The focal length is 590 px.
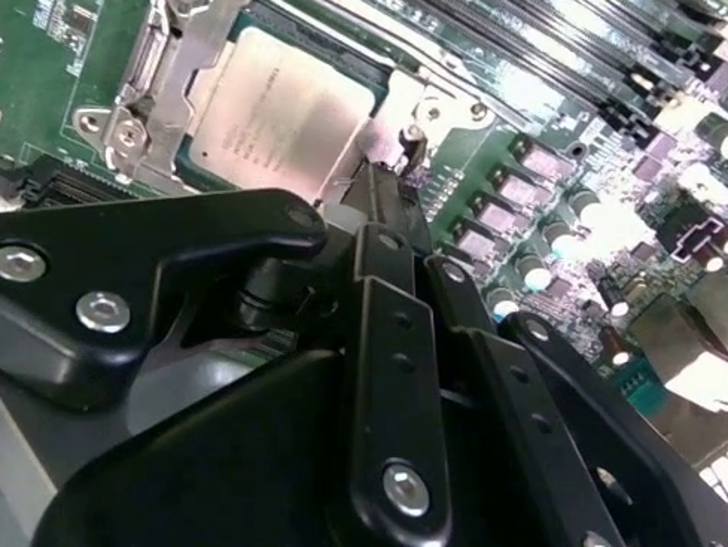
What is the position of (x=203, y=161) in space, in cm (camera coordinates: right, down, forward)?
(-4.5, -3.1, 16.1)

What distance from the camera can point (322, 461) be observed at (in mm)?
72

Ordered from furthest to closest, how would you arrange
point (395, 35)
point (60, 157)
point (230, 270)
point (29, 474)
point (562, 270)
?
point (562, 270) > point (60, 157) > point (395, 35) > point (230, 270) > point (29, 474)

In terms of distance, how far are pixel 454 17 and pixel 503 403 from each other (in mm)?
102

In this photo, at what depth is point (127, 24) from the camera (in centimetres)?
14.7

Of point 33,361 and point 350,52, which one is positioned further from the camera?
point 350,52

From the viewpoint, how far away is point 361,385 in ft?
0.250

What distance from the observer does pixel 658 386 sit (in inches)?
8.32

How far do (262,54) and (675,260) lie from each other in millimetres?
143

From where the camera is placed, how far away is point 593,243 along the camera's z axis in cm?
18.8

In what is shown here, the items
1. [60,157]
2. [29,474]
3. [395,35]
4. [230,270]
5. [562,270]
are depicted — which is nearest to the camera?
[29,474]

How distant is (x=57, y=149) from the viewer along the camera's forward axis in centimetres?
16.7

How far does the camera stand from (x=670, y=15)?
5.71 inches

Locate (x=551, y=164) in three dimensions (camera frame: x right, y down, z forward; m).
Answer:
(0.052, -0.030, 0.165)

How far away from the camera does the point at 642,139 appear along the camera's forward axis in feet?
0.493

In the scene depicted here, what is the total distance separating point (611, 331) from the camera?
0.207 metres

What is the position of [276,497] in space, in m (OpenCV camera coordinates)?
(-0.010, 0.024, 0.065)

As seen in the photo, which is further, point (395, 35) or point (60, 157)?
point (60, 157)

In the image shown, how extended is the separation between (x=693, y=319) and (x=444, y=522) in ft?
0.519

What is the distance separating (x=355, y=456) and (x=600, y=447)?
0.183ft

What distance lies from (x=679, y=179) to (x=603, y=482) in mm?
111

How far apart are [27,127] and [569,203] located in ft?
0.528

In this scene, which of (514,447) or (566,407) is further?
(566,407)
